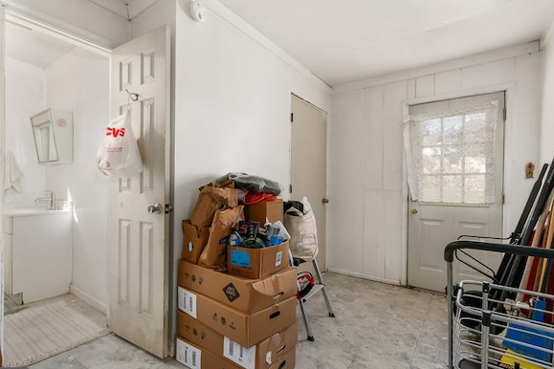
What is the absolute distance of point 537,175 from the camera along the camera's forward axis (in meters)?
2.66

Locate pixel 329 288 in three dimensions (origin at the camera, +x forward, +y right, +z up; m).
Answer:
(3.25, 0.61, -1.22)

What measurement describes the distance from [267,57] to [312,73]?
907mm

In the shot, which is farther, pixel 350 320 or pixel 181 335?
pixel 350 320

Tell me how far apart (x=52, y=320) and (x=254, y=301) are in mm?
2086

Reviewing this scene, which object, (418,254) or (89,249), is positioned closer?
(89,249)

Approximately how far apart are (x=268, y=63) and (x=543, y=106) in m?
2.52

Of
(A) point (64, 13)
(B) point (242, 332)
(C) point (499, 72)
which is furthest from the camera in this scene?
(C) point (499, 72)

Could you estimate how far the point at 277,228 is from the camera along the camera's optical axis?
5.90 ft

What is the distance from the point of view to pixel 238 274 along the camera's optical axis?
5.33 feet

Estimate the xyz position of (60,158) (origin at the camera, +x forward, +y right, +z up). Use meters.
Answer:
(2.85, -2.30, 0.28)

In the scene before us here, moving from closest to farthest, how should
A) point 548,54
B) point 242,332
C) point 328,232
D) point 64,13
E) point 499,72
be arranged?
point 242,332
point 64,13
point 548,54
point 499,72
point 328,232

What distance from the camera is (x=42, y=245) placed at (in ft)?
8.91

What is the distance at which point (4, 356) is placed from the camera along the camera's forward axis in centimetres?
183

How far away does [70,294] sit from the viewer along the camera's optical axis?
2859 millimetres

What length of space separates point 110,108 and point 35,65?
207cm

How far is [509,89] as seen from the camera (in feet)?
9.22

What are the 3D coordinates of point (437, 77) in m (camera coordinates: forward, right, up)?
(3.19, 1.82, 1.21)

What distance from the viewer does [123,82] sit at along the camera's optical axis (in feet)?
6.70

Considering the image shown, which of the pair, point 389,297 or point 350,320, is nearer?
point 350,320

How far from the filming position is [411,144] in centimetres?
332

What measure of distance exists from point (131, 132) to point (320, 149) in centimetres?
242

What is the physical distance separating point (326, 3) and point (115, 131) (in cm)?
182
